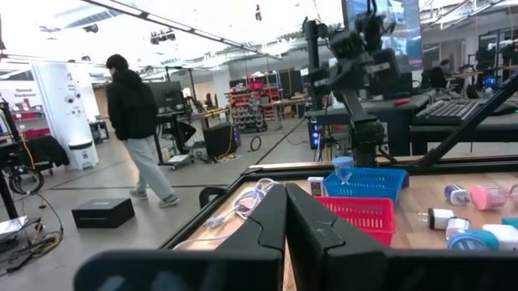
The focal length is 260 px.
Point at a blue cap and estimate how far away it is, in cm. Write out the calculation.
Pixel: (342, 162)
Opposite edges: (332, 162), (353, 162)
Apparent span = 353 − 332 = 21 px
Physical span ≈ 4.4 cm
Distance from the camera = focal length × physical span ÷ apparent span = 260 × 4.4 ÷ 21 = 54.5 cm
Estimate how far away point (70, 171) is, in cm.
495.9
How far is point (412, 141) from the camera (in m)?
0.956
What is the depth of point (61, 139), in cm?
475.4
